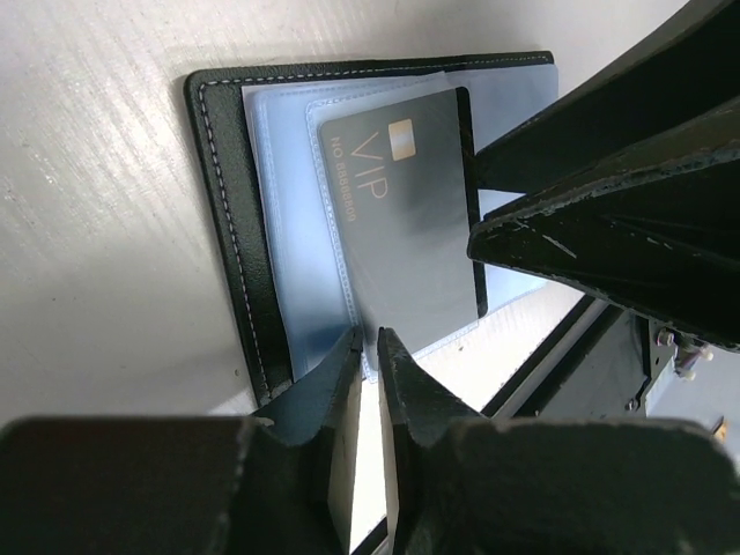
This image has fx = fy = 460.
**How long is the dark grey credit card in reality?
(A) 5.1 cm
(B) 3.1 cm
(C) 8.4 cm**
(C)

